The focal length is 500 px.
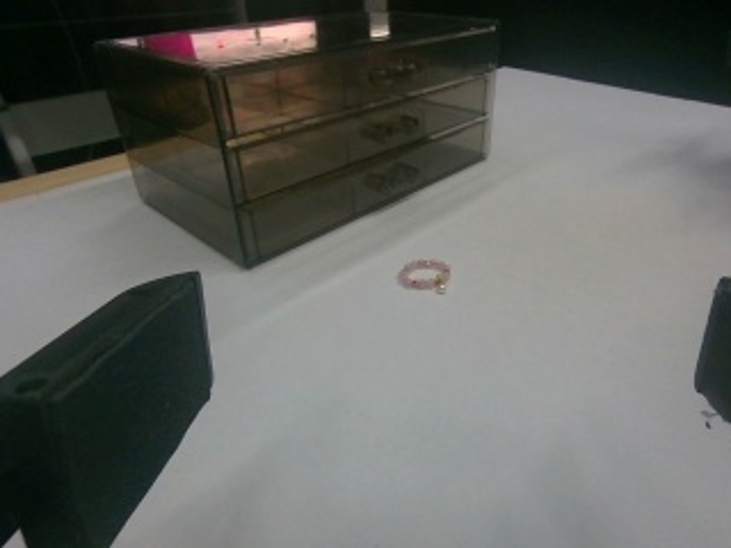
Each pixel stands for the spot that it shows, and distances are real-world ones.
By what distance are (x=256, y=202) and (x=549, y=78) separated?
1.773 feet

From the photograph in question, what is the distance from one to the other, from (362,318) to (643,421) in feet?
0.43

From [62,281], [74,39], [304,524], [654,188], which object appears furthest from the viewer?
[74,39]

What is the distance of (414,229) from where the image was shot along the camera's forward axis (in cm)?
31.7

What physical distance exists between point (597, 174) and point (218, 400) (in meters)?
0.33

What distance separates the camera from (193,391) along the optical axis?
0.283 feet

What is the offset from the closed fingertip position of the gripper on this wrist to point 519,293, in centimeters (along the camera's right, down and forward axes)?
(6.3, 0.8, 14.8)

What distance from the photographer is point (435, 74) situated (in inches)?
13.10

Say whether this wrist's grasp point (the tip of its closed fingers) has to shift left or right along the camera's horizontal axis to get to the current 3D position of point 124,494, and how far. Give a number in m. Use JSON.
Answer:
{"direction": "left", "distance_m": 0.052}

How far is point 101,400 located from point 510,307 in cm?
21.2

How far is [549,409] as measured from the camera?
0.19 metres

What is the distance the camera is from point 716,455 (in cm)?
17.2

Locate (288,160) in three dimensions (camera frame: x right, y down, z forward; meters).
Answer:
(-0.041, -0.062, 0.276)

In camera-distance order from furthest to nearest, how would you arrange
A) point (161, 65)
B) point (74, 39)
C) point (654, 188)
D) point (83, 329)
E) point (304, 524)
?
point (74, 39) > point (654, 188) > point (161, 65) > point (304, 524) > point (83, 329)

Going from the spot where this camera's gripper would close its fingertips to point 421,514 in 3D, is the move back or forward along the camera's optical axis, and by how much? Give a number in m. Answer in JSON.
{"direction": "forward", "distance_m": 0.051}

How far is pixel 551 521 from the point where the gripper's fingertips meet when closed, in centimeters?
10.0

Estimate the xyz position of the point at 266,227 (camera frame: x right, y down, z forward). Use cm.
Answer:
(-5.4, -2.6, 28.2)

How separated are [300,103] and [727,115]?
0.50m

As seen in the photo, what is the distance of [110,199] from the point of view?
14.42 inches

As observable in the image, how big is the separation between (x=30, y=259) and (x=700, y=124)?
0.59m

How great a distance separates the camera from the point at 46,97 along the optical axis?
1544mm

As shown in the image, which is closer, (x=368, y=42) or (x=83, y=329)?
(x=83, y=329)

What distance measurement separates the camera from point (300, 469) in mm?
177

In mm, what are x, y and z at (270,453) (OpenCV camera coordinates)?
(-34, 65, 183)

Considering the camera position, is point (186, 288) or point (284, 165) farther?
point (284, 165)

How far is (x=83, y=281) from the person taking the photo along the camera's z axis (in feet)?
0.92

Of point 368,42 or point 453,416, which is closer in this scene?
point 453,416
